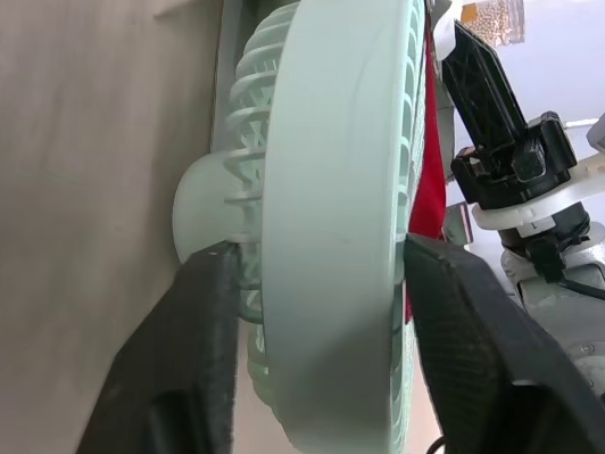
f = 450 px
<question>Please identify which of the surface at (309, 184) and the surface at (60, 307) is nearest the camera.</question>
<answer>The surface at (309, 184)</answer>
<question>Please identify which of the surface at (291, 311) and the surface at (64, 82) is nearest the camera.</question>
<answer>The surface at (291, 311)</answer>
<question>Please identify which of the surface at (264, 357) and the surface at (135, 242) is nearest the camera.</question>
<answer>The surface at (264, 357)</answer>
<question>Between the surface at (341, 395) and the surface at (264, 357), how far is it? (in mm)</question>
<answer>18 mm</answer>
